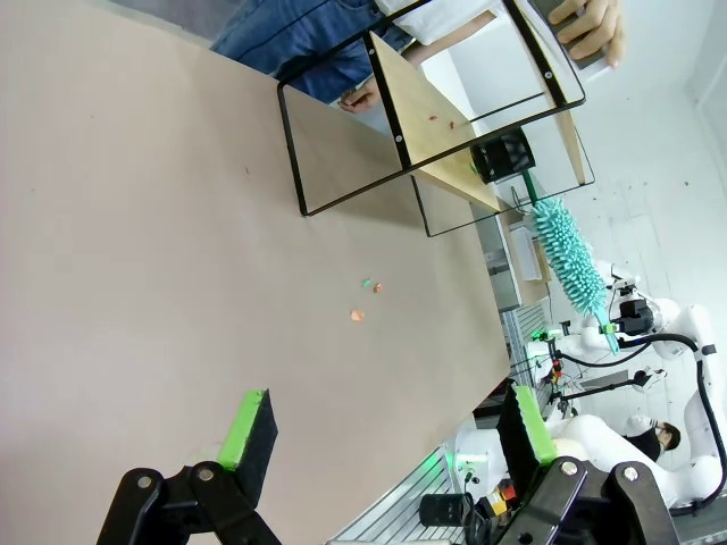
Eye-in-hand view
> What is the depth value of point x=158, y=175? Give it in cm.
34.5 centimeters
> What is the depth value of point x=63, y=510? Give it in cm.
19.5 centimeters
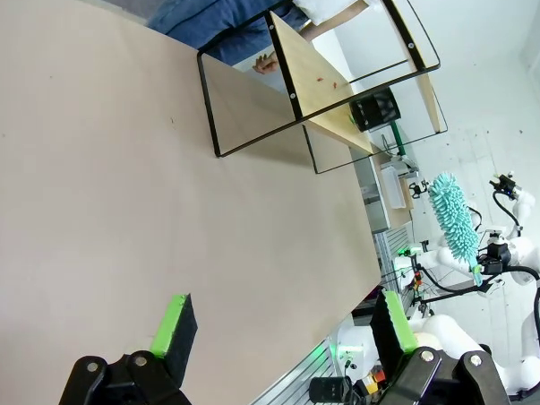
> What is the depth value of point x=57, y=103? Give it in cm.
29.3 centimeters
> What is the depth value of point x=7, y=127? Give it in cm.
23.7 centimeters
